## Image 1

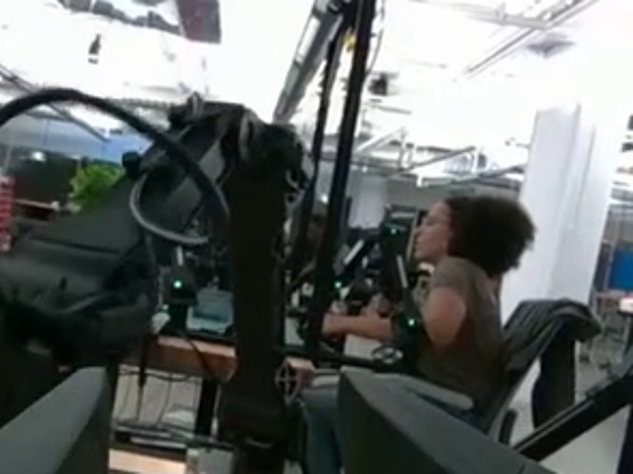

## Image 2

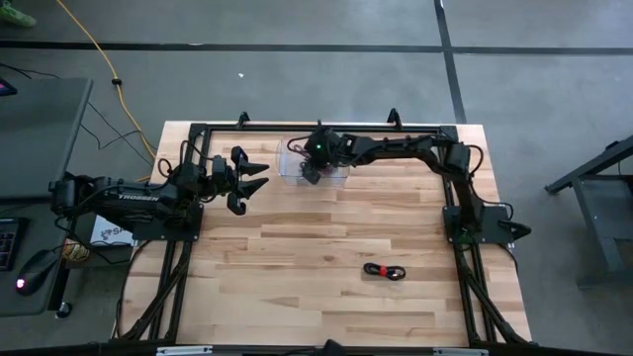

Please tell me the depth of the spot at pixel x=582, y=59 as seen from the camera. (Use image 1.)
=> 5.04 metres.
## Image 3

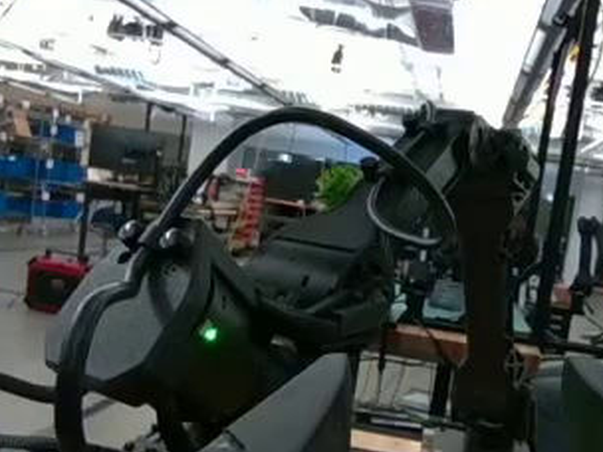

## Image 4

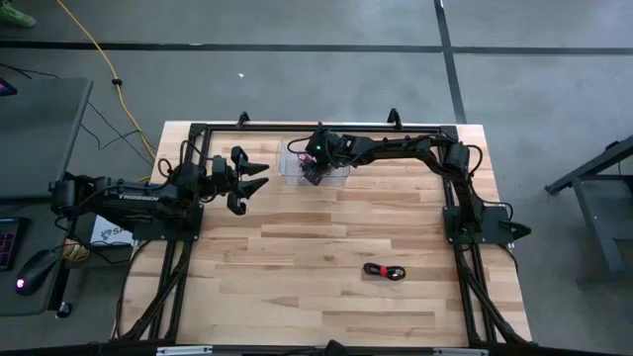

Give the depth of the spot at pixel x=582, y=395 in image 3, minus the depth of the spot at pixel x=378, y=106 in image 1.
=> -5.30 metres.
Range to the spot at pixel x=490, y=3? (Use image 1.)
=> 4.80 metres.
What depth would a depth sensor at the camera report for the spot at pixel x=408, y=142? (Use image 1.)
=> 5.41 metres.
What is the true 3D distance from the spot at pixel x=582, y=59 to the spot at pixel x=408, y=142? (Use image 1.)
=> 1.21 metres.
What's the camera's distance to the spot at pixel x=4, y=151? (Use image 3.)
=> 5.64 metres.
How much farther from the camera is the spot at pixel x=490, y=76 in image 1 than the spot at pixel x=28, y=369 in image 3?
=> 1.86 metres.
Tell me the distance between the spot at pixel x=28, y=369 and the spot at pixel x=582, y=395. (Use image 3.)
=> 3.77 metres.
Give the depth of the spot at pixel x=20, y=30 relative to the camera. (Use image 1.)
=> 5.17 metres.
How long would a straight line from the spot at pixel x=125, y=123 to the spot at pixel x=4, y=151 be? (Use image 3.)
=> 0.94 metres.
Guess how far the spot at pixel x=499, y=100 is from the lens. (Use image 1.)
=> 5.39 metres.
